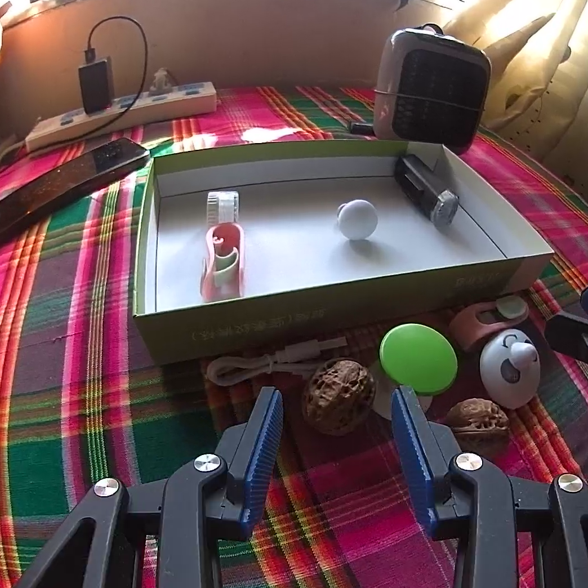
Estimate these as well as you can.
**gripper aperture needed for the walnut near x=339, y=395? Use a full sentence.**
To fit around the walnut near x=339, y=395, the fingers should spread 2.7 centimeters.

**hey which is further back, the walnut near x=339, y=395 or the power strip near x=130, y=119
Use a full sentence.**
Of the walnut near x=339, y=395 and the power strip near x=130, y=119, the more remote from the camera is the power strip.

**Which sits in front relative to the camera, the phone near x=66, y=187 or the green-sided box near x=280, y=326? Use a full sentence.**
Of the two, the phone near x=66, y=187 and the green-sided box near x=280, y=326, the one nearest the camera is the green-sided box.

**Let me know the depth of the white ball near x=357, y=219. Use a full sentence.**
The distance between the lens and the white ball near x=357, y=219 is 20.7 centimeters.

